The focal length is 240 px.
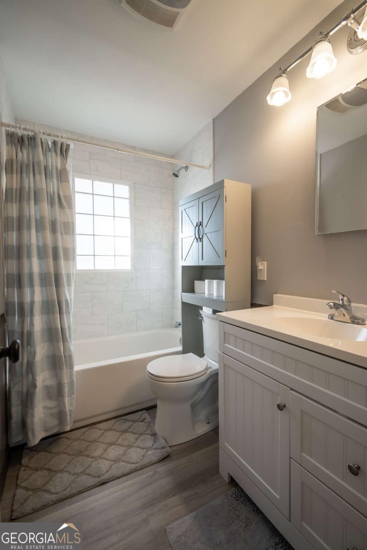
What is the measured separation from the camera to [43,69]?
1.64 metres

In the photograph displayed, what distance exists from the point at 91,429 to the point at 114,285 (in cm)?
141

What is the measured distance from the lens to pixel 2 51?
150 centimetres

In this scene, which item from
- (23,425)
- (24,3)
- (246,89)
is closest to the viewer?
(24,3)

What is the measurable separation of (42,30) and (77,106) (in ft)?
2.28

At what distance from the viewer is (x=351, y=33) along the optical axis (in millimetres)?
1085

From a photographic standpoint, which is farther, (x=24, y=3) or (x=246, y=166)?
(x=246, y=166)

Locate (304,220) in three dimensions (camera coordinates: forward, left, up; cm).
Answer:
(143, -73, 33)

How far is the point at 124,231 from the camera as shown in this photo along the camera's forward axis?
2805 millimetres

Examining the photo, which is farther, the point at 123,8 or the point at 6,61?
the point at 6,61

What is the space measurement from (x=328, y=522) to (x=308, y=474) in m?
0.13

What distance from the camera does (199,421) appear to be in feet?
5.67

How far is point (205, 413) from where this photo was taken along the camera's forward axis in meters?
1.76

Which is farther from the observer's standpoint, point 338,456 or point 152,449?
point 152,449

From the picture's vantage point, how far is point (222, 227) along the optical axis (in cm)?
162

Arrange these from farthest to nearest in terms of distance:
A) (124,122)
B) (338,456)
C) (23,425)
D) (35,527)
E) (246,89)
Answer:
(124,122) > (246,89) > (23,425) > (35,527) > (338,456)

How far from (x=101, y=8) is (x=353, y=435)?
2.17 m

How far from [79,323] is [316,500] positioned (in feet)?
7.61

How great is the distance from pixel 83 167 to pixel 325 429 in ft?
9.38

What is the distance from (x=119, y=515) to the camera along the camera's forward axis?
113 cm

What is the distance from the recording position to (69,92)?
1.88m

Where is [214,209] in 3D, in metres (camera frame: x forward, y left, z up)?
(1.69, -0.22, 0.47)

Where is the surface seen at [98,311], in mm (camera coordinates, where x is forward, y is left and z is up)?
(2604, 930, -407)
